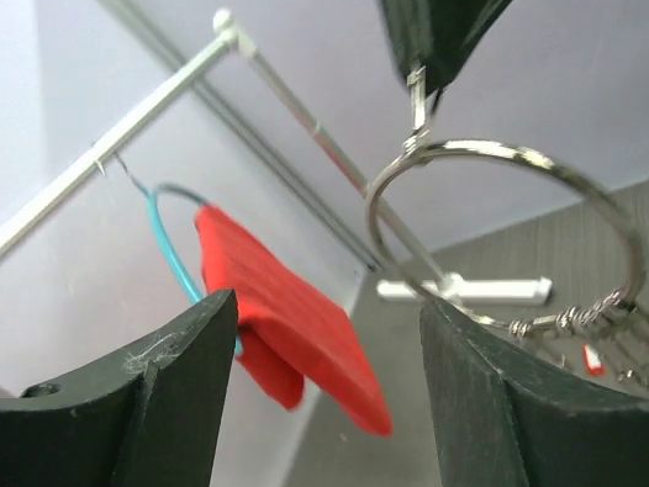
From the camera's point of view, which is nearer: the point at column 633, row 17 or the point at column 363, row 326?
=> The point at column 633, row 17
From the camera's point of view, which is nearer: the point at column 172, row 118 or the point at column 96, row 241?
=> The point at column 96, row 241
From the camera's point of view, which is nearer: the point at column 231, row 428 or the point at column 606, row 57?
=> The point at column 606, row 57
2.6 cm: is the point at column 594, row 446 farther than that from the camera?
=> Yes
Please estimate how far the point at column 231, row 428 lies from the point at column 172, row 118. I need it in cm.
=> 56.0 cm
